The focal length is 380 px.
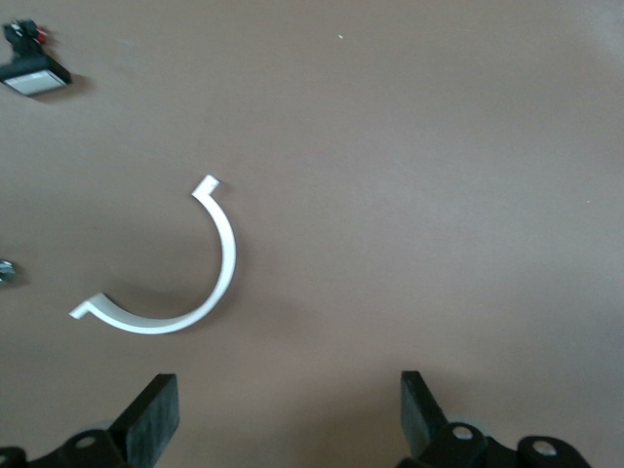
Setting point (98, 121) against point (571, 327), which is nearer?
point (98, 121)

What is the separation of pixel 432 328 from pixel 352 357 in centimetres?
9.3

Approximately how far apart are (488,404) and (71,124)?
53.6 cm

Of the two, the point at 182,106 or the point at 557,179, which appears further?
the point at 557,179

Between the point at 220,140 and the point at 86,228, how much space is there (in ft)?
0.54

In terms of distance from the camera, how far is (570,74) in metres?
0.40

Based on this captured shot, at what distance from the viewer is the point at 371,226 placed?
401 mm

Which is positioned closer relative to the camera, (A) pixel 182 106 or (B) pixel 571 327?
(A) pixel 182 106

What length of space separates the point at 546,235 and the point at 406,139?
0.19 meters

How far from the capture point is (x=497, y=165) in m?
0.40

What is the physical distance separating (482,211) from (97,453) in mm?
399

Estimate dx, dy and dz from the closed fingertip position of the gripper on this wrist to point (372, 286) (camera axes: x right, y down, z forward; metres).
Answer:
(0.073, -0.011, 0.242)

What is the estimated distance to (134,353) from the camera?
396mm

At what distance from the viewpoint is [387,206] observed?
1.313 feet

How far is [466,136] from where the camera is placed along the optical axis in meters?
0.40

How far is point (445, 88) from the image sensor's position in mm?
394

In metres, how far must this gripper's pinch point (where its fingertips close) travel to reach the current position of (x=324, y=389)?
0.27

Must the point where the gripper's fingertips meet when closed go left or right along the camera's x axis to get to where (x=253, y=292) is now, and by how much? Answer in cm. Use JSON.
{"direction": "left", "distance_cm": 5.5}

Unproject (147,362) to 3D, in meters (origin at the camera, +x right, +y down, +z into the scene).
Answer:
(-0.177, 0.131, 0.398)

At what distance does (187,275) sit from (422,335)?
261 millimetres

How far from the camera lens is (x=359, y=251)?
0.40 m

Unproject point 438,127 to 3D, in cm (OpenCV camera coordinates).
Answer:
(13.0, -11.7, 39.7)

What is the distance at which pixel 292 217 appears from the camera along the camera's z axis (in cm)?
39.5

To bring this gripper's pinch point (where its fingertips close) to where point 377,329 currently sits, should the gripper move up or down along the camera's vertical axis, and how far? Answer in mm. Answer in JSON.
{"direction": "down", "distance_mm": 36}

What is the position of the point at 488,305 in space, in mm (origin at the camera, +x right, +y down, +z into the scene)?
(192, 75, 416)
